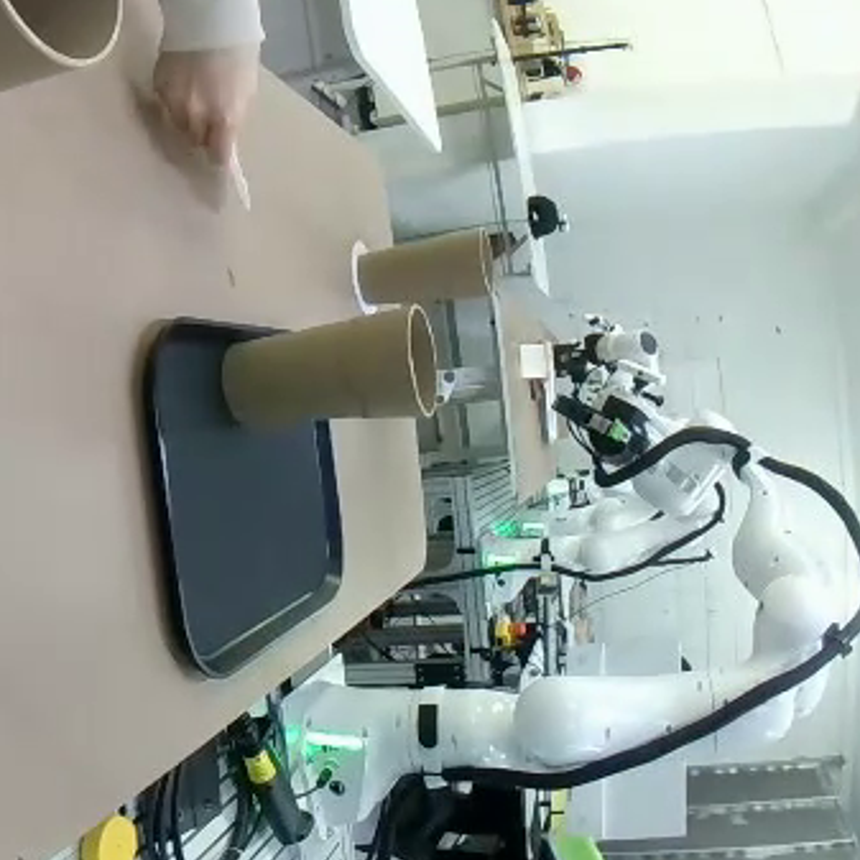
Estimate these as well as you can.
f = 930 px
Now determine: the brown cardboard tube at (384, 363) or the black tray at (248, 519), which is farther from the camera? the black tray
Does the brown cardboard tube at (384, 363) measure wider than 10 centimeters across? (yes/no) no
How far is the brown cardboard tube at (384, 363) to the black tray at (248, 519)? 18.1 centimeters
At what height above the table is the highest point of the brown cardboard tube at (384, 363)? 16.3 centimeters
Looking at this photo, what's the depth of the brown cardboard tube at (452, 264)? 103.5 centimeters
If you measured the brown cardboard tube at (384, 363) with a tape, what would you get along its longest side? 16.9 centimeters
